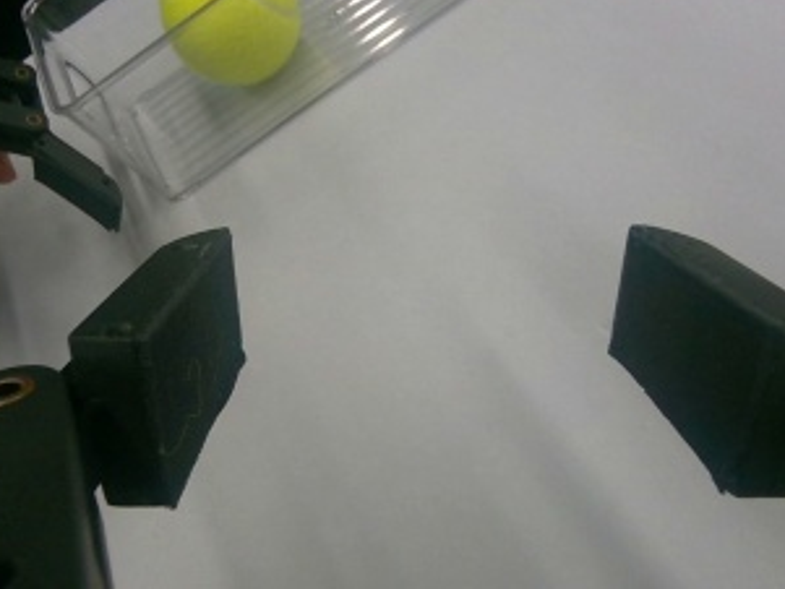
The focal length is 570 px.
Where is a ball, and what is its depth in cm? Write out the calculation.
Location: (230, 16)
Edges: (162, 24), (298, 24)
Apparent size = 298 − 162 = 136 px
True size ≈ 6.4 cm
Depth = focal length × true size ÷ apparent size = 570 × 6.4 ÷ 136 = 26.8 cm
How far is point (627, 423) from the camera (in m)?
0.177
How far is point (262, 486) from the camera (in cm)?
20.8
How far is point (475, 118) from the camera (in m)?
0.250
